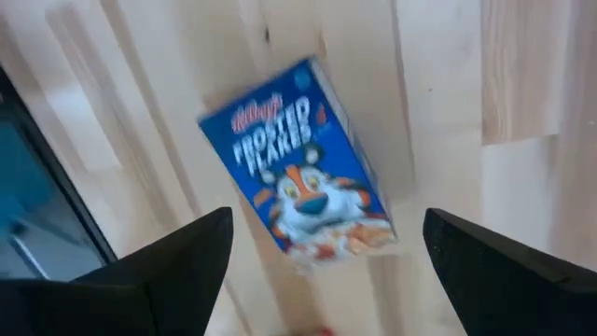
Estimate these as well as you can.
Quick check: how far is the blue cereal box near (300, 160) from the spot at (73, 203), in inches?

About 8.6 in

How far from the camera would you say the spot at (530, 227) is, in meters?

About 0.221 m

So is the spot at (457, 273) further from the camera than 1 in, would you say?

Yes

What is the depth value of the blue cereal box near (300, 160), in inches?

About 6.3 in

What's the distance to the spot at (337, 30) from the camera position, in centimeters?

About 17.8 cm

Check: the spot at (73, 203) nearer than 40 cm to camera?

Yes

